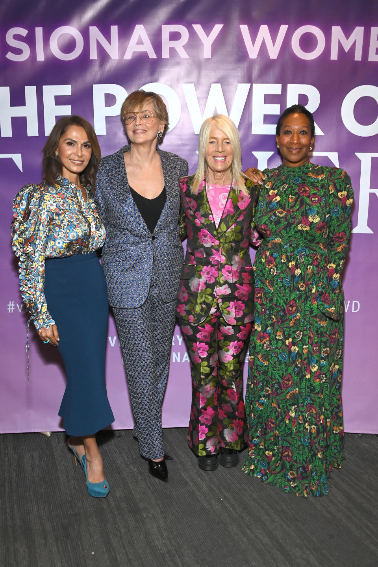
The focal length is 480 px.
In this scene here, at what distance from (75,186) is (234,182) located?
0.85m

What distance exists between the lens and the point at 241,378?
2768 millimetres

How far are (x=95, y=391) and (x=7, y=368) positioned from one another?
3.44ft

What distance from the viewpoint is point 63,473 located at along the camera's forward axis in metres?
2.82

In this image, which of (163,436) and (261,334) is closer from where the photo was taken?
(261,334)

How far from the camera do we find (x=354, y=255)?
10.4 ft

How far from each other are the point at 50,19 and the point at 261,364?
7.98ft

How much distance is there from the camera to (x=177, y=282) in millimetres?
2721

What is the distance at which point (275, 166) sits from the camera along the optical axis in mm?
3109

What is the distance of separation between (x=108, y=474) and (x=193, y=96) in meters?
2.37

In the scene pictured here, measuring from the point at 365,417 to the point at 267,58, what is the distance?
2462mm

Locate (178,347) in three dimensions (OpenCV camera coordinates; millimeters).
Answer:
(-69, 441, 3273)

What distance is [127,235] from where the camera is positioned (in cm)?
258

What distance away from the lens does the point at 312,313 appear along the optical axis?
2.54 metres

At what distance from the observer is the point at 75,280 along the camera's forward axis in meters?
2.42

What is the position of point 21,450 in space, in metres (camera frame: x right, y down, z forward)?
(-1.08, 1.08, 3.09)

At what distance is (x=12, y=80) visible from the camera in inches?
117

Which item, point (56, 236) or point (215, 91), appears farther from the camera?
point (215, 91)

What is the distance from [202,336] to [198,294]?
9.6 inches

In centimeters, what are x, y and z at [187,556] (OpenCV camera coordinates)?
(-1, 124, 216)

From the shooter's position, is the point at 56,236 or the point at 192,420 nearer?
the point at 56,236
